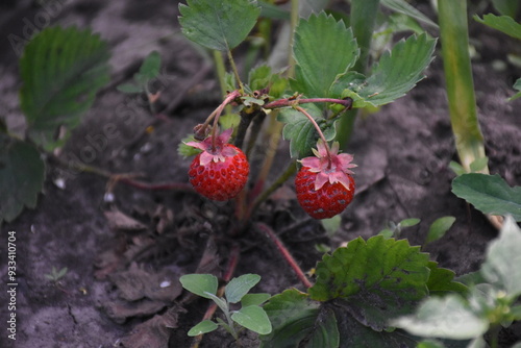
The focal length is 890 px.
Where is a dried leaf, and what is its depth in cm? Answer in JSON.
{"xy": [123, 221], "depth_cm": 34.1}
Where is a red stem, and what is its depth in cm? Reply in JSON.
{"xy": [284, 254], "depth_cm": 31.4}
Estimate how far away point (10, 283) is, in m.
0.32
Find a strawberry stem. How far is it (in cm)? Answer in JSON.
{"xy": [309, 100], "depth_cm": 27.5}
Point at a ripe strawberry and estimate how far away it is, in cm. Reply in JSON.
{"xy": [325, 182], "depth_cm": 27.8}
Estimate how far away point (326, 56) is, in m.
0.29
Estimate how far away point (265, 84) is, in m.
0.29
